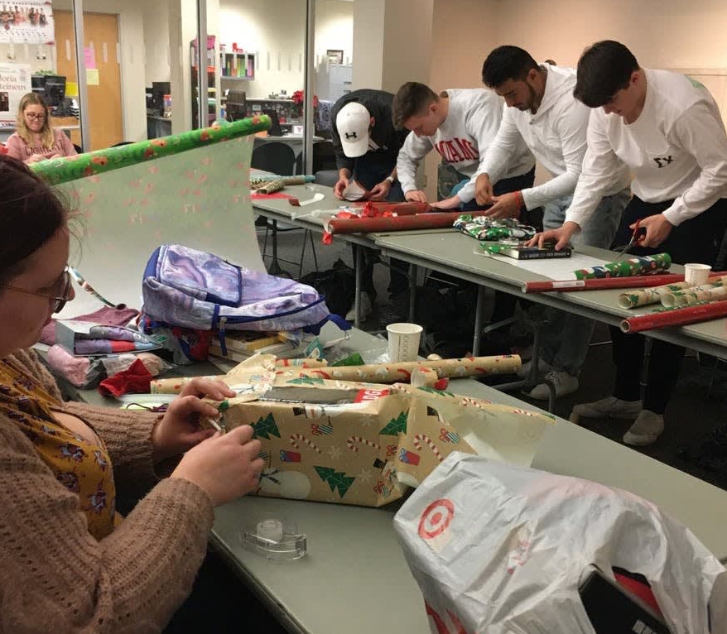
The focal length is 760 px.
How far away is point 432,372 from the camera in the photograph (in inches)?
60.1

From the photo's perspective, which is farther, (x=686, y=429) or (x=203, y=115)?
(x=203, y=115)

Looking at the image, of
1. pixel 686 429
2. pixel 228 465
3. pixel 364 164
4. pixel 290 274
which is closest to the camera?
pixel 228 465

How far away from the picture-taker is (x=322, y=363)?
5.14 ft

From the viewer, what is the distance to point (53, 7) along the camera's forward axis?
19.6 feet

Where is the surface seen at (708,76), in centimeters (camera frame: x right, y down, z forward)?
(255, -178, 566)

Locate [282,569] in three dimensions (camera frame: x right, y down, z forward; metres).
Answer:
(-0.11, 0.35, 1.05)

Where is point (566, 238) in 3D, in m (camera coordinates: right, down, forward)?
(0.75, -0.29, 2.82)

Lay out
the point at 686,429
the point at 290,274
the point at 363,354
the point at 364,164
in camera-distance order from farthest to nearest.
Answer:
the point at 290,274, the point at 364,164, the point at 686,429, the point at 363,354

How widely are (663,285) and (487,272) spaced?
57cm

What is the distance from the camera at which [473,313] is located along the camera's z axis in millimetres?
3734

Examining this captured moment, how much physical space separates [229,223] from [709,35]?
16.1 feet

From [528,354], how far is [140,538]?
318 centimetres

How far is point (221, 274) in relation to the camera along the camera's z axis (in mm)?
1887

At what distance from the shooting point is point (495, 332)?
391 centimetres

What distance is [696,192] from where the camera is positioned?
2568mm

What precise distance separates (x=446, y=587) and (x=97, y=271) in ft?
5.43

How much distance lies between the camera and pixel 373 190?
4.16 metres

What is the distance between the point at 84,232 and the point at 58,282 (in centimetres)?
122

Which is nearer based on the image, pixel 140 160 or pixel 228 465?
pixel 228 465

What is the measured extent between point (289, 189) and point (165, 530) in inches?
148

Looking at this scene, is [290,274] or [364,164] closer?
[364,164]

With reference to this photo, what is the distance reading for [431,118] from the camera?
3.72 metres
